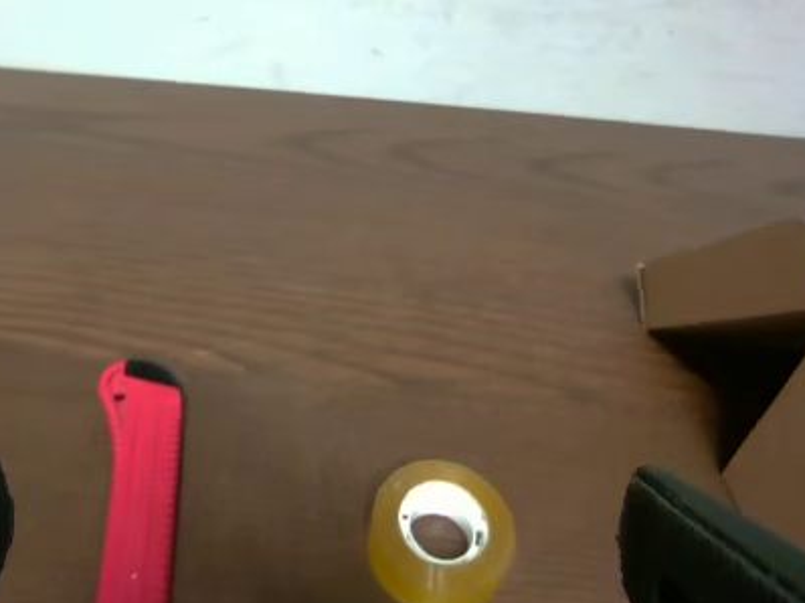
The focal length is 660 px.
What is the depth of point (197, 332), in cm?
34.6
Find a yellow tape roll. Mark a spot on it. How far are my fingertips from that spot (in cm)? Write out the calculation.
Where the fingertips would meet: at (304, 498), depth ≈ 9.5 cm
Yellow tape roll: at (441, 585), depth ≈ 23.3 cm
Ahead = object depth − fingertip depth = 23.3 − 9.5 = 13.8 cm
Right of the fingertips ≈ 4.8 cm
Down from the fingertips ≈ 8.0 cm
Distance = √(ahead² + right² + down²) = √(13.8² + 4.8² + 8.0²) = 16.7 cm
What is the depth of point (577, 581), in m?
0.252
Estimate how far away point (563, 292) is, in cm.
39.3
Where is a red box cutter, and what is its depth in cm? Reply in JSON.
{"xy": [140, 395], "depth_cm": 28.9}
